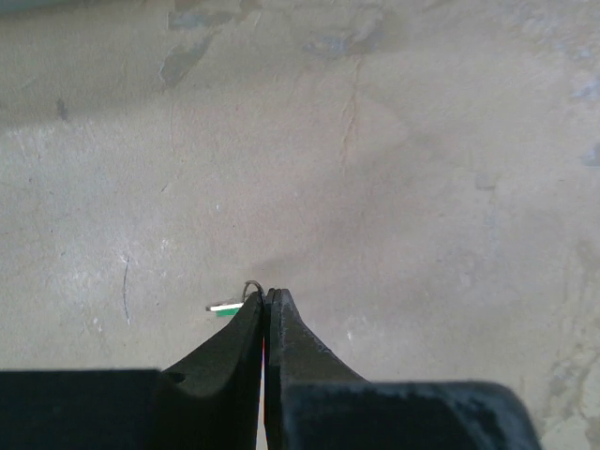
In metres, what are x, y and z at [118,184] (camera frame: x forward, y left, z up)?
(0.206, 0.094, 0.021)

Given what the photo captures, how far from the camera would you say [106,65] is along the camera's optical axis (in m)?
0.201

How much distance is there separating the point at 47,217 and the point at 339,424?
8.62 inches

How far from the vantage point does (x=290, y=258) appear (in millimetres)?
219

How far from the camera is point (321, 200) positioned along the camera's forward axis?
0.219 meters

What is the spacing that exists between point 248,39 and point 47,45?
0.330 feet

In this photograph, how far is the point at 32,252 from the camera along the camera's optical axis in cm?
20.4

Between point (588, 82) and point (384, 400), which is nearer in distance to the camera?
point (384, 400)

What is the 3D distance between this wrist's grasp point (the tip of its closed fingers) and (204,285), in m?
0.079

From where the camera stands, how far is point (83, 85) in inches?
7.92

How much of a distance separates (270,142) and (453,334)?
150 millimetres

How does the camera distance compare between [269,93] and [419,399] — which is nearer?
[419,399]

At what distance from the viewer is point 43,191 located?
203 millimetres

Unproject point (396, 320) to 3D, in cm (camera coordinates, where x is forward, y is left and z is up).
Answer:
(22.8, -5.4, -5.4)

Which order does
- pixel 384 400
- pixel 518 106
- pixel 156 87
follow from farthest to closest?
1. pixel 518 106
2. pixel 156 87
3. pixel 384 400

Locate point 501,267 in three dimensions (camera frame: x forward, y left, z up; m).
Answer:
(0.233, -0.116, -0.025)

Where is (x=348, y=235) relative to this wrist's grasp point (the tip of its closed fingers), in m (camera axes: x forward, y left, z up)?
(0.074, -0.037, 0.020)

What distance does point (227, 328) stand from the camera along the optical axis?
0.103 metres

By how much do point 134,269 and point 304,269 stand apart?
90 mm

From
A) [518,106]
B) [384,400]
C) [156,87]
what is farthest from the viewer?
[518,106]

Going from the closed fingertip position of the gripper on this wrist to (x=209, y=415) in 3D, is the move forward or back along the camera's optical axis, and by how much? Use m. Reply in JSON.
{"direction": "back", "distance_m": 0.101}

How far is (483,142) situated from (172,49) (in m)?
0.174

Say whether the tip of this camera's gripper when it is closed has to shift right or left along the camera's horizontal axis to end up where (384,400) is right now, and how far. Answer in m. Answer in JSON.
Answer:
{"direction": "right", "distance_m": 0.017}

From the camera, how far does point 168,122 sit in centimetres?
20.7

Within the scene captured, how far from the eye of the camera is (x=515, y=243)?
23.2 centimetres

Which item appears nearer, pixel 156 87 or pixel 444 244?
pixel 156 87

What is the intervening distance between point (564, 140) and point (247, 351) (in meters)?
0.230
